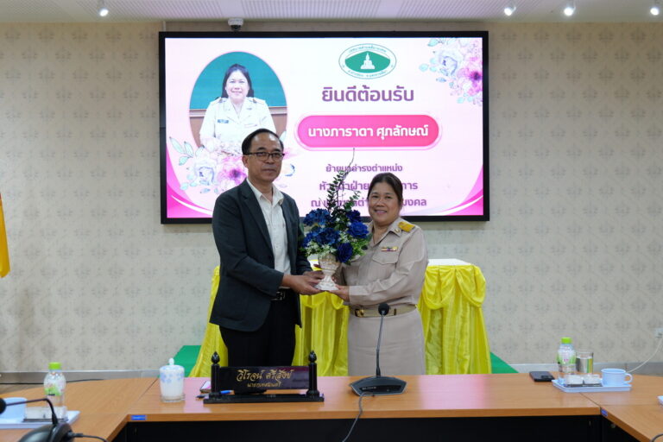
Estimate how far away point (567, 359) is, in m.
3.068
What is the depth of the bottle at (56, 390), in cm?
259.0
